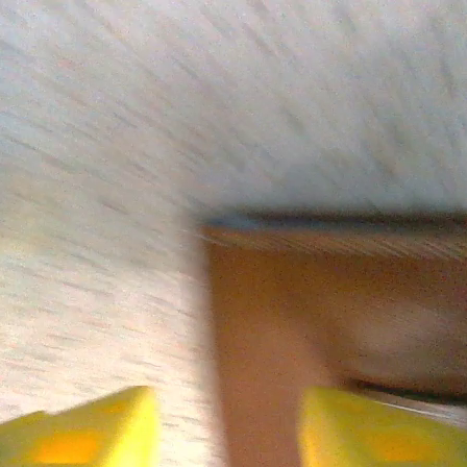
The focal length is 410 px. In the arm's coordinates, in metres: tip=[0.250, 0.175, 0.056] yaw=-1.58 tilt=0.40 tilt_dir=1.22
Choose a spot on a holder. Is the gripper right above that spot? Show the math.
Holder: pixel (346, 313)
Going straight down, the gripper lands at: (275, 324)
Gap right in the image ≈ 0.021 m
Gap up in the image ≈ 0.007 m
Image right, in the arm's axes = (cos(yaw), sin(yaw)) = (cos(-1.58), sin(-1.58)) = (-0.009, -1.000)
Image up, in the arm's axes = (-sin(yaw), cos(yaw)) = (1.000, -0.009)
Move = gap right × image right + gap up × image up = 0.021 × (-0.009, -1.000) + 0.007 × (1.000, -0.009) = (0.007, -0.021) m
Goal = tip + move = (0.250, 0.175) + (0.007, -0.021) = (0.257, 0.154) m
Distance to move = √(0.007² + (-0.021)²) = 0.022 m
Lined up (within 0.02 m)? 0.022 ≥ 0.02, so no
